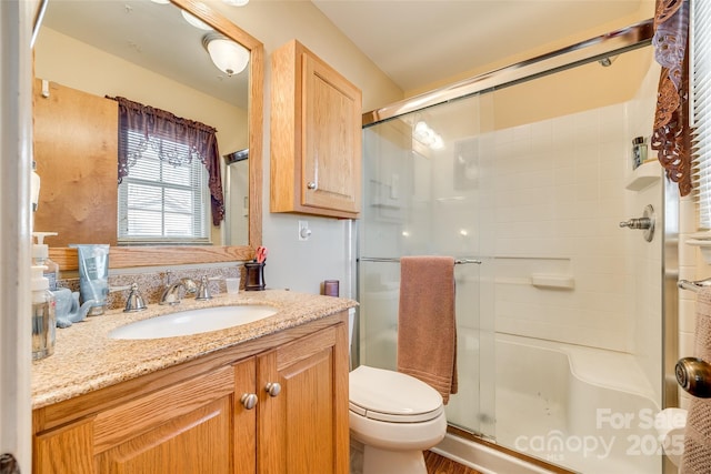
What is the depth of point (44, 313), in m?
0.502
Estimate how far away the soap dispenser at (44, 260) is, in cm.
66.1
